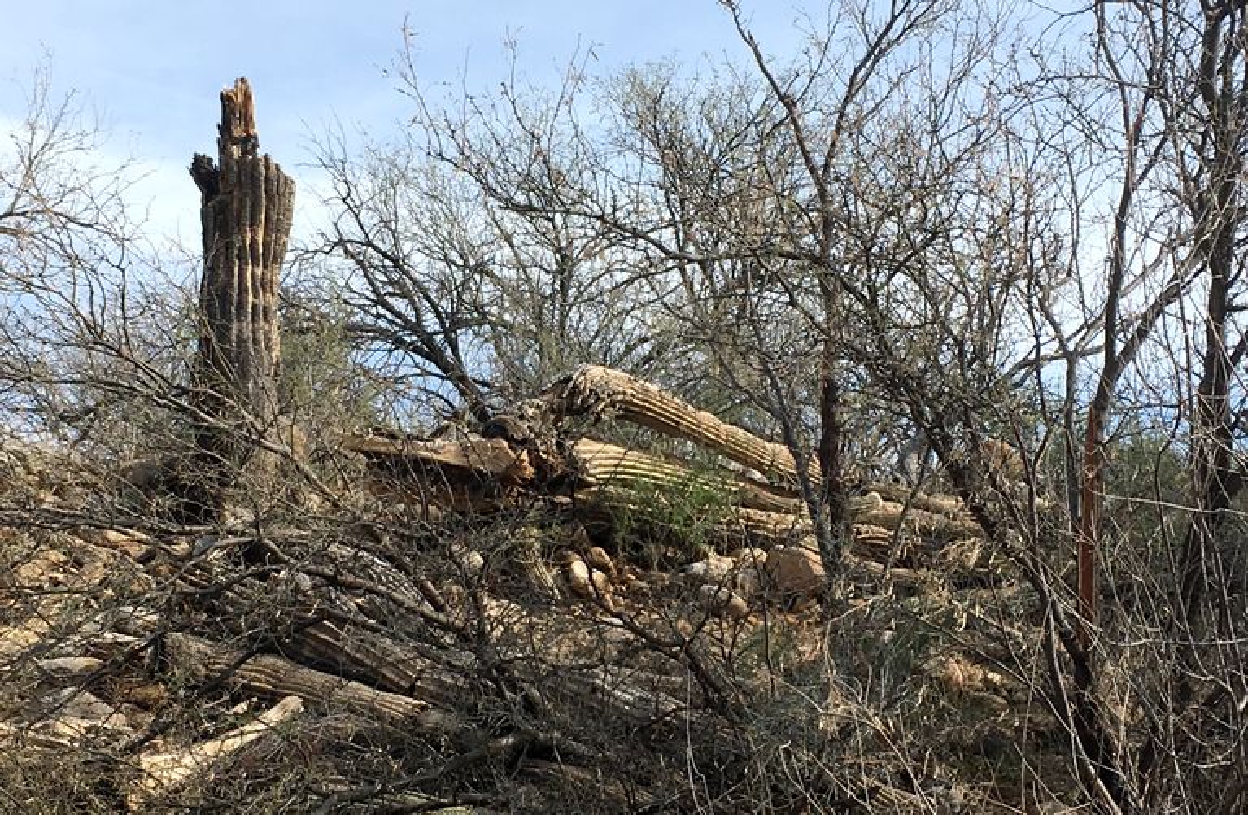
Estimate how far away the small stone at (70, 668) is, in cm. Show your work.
Endpoints: (38, 667), (102, 664)
True size ≈ 30.3 cm
Size in the image = √((102 − 38)² + (667 − 664)²) = 64 px
Focal length ≈ 1490 px
Distance from the camera = focal length × true size ÷ size in the image = 1490 × 30.3 ÷ 64 = 705.4 cm
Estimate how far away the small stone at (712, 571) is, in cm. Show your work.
Endpoints: (684, 567), (731, 572)
True size ≈ 23.4 cm
Size in the image = √((731 − 684)² + (572 − 567)²) = 47 px
Distance from the camera = focal length × true size ÷ size in the image = 1490 × 23.4 ÷ 47 = 741.8 cm
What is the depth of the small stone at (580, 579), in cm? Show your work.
Endpoints: (575, 558), (583, 597)
True size ≈ 20.4 cm
Size in the image = √((583 − 575)² + (597 − 558)²) = 40 px
Distance from the camera = focal length × true size ÷ size in the image = 1490 × 20.4 ÷ 40 = 759.9 cm
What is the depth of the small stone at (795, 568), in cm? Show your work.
Endpoints: (765, 571), (825, 571)
True size ≈ 29.6 cm
Size in the image = 825 − 765 = 60 px
Distance from the camera = focal length × true size ÷ size in the image = 1490 × 29.6 ÷ 60 = 735.1 cm
